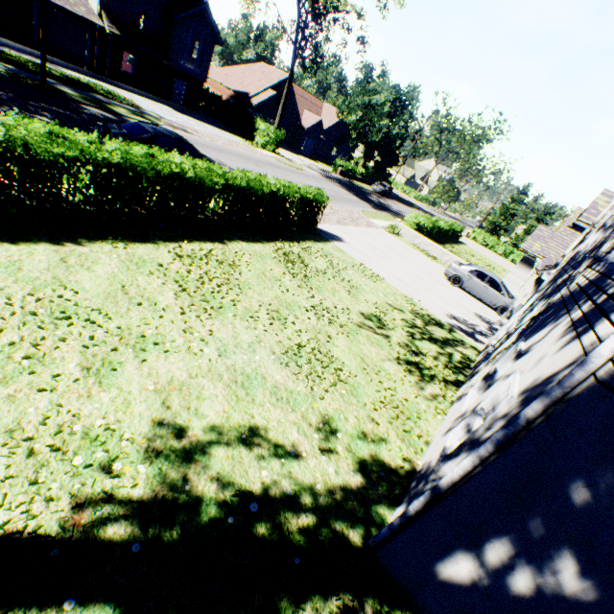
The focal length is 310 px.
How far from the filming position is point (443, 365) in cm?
953

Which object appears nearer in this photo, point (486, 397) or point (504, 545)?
point (504, 545)

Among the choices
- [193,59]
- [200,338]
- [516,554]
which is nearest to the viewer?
[516,554]

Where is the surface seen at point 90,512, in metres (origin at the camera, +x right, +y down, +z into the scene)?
(-2.30, 2.19, 3.26)

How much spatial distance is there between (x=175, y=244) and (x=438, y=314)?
10.6 metres

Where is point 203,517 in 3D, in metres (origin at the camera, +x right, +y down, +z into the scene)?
(-1.23, 2.51, 3.65)

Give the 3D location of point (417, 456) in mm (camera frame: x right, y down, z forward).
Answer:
(2140, 2881, 5930)

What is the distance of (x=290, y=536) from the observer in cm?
388

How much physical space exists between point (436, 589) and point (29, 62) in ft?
99.5

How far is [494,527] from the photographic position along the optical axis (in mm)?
3047

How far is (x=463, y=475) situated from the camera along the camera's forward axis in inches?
126

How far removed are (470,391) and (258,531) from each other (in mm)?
5149

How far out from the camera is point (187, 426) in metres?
4.47

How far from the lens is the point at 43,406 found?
12.8 feet

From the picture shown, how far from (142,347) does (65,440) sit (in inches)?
69.5

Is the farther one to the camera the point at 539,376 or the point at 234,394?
the point at 234,394

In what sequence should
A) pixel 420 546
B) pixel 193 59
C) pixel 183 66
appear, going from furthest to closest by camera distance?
pixel 193 59, pixel 183 66, pixel 420 546

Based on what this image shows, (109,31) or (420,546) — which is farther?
(109,31)

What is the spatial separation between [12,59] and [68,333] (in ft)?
78.2

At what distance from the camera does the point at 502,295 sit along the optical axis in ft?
55.8

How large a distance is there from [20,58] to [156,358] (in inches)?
1040

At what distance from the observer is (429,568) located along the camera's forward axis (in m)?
3.56

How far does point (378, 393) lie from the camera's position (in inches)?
275
